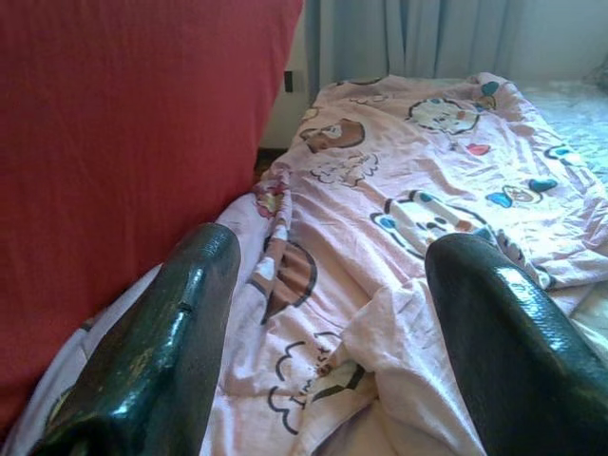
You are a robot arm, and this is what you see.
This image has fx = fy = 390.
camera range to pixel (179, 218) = 21 inches
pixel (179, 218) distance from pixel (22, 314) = 9 inches
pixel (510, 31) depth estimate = 48 inches
